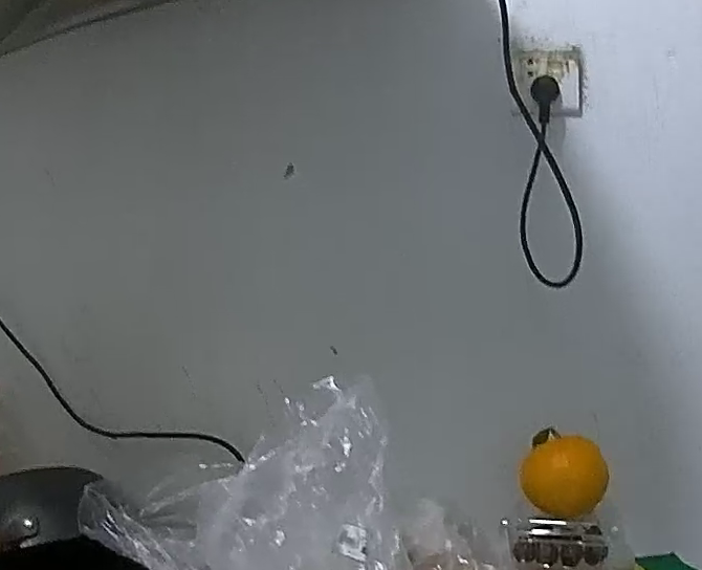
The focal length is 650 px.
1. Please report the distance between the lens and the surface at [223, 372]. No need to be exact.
I'd say 87 cm.
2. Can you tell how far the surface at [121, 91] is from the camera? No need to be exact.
It's 94 cm away.
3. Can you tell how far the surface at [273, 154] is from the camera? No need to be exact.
Approximately 86 cm.
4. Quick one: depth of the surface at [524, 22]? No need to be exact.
It's 79 cm away.
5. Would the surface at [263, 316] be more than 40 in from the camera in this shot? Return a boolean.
False
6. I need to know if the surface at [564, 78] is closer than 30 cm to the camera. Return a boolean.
False
